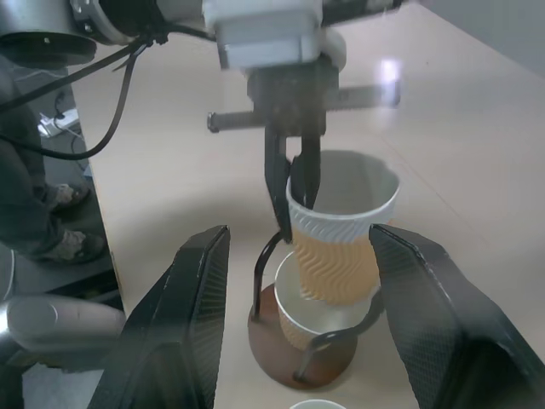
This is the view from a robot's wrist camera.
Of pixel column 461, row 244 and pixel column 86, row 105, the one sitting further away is pixel column 86, row 105.
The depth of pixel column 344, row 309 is 250 mm.
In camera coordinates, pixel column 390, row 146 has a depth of 484 mm.
